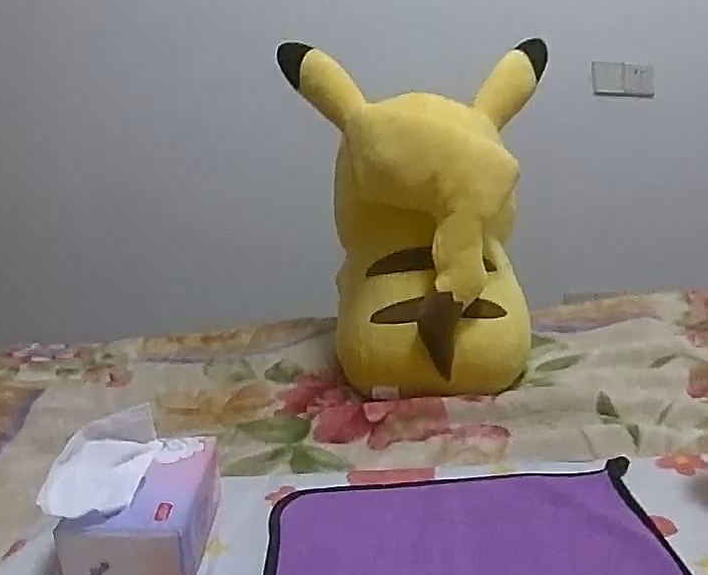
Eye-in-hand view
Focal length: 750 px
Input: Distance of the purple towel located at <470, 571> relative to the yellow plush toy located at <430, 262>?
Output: 0.42 m
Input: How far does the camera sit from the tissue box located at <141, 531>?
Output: 0.44 m
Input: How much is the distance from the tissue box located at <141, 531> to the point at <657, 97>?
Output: 1.77 m
